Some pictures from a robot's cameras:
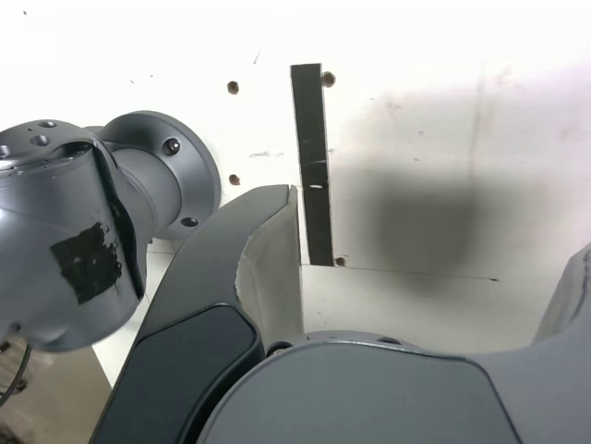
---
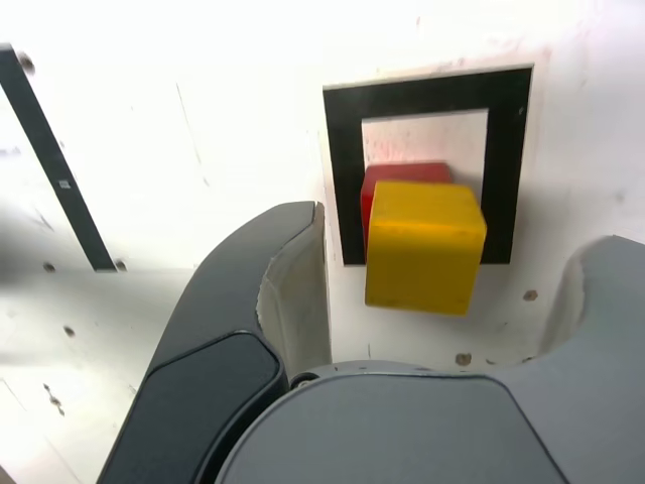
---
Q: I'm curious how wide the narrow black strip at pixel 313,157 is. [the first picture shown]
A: 2.0 cm
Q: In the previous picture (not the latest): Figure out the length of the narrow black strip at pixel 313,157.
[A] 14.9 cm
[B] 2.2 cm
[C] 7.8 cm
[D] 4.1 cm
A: A
